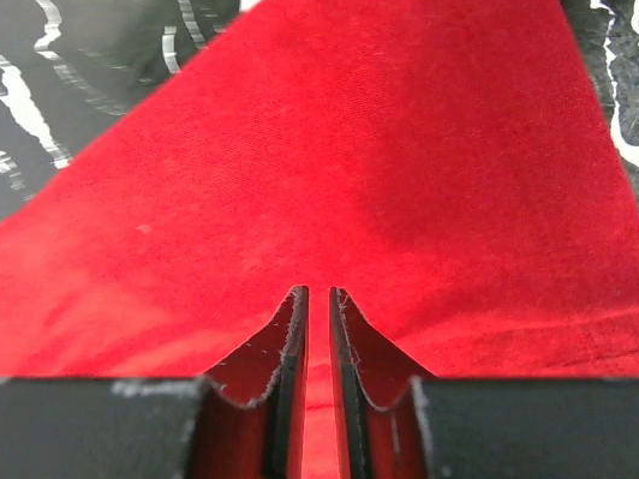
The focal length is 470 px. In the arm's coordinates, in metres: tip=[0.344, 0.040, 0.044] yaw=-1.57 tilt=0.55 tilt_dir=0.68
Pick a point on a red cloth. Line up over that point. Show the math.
Red cloth: at (392, 137)
Going straight down, the gripper lands at: (346, 257)
Gap right in the image ≈ 0.015 m
Gap up in the image ≈ 0.046 m
Image right, in the arm's axes = (cos(yaw), sin(yaw)) = (cos(-1.57), sin(-1.57)) = (0.001, -1.000)
Image up, in the arm's axes = (-sin(yaw), cos(yaw)) = (1.000, 0.001)
Move = gap right * image right + gap up * image up = 0.015 * (0.001, -1.000) + 0.046 * (1.000, 0.001) = (0.046, -0.015) m
Goal = tip + move = (0.344, 0.040) + (0.046, -0.015) = (0.390, 0.025) m
Length of the move = sqrt(0.046^2 + (-0.015)^2) = 0.048 m
Lined up to begin with (within 0.02 m)? 0.048 >= 0.02, so no
